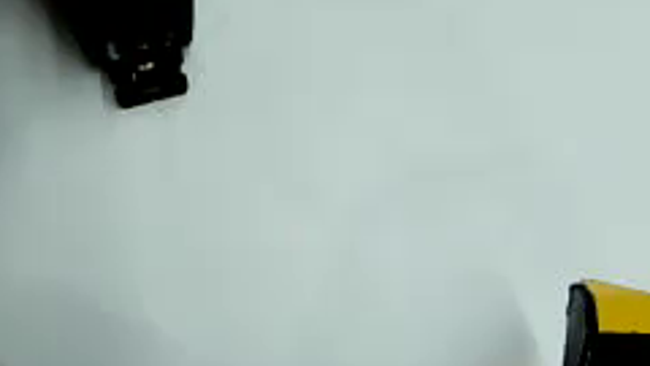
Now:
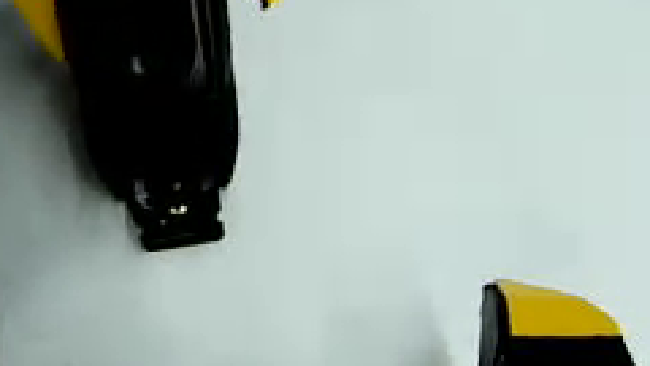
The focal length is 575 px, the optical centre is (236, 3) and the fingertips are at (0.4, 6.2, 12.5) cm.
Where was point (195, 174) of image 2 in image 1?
[159, 33]
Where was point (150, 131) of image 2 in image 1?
out of view
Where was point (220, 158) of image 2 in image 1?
[179, 17]
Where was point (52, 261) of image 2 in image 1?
[37, 136]
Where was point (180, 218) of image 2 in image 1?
[148, 74]
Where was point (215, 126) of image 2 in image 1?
out of view
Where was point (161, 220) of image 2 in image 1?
[131, 75]
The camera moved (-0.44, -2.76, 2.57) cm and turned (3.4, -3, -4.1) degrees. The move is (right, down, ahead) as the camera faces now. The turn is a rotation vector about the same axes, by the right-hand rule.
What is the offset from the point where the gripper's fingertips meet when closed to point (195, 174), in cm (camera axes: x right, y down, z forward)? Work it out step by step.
Match in image 1: (159, 33)
Lens distortion: small
With the camera's turn undone = (159, 33) rotated by (-3.4, 3, 4.1) degrees = (186, 63)
Shift in y = 63 − 174 = -111 px
Pixels from centre = 63 − 3 = 60 px
Depth = (focal length × move down − pixels from centre × move ahead) ÷ shift = (575 × (-2.76) − 60 × 2.57) ÷ (-111) = (-1587 − 154.2) ÷ (-111) = -1741.2 ÷ (-111) = 15.7 cm
Right of the camera ≈ -1.2 cm
Down from the camera ≈ 4.8 cm
From the fingertips = (right, down, depth) − fingertips = (-1.2, 4.8, 15.7) − (0.4, 6.2, 12.5) = (-1.6, -1.4, 3.2) cm
Between the fingers? no
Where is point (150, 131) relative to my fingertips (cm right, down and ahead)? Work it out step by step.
Match in image 1: out of view, so can't triangulate
Estimated depth ≈ 15.6 cm
Right of the camera = (x − centre x) × depth ÷ focal length = (150 − 236) × 15.6 ÷ 575 = -2.3 cm
Down from the camera = (y − centre y) × depth ÷ focal length = (131 − 3) × 15.6 ÷ 575 = 3.5 cm
From the fingertips = (right, down, depth) − fingertips = (-2.3, 3.5, 15.6) − (0.4, 6.2, 12.5) = (-2.7, -2.7, 3.1) cm
Between the fingers? no
